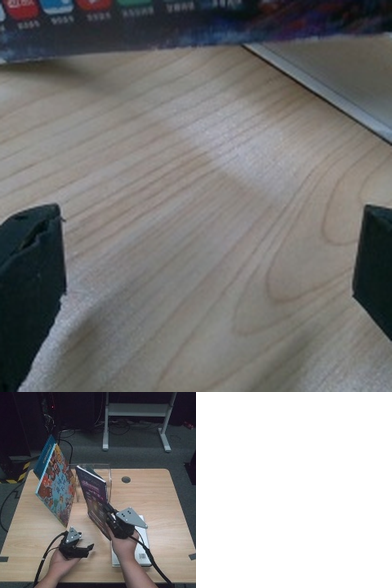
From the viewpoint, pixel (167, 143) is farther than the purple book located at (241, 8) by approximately 2.3 cm.
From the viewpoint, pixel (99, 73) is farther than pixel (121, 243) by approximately 4.6 cm.
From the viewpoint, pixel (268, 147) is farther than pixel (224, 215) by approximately 2.2 cm.
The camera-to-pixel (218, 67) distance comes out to 18.5 cm.
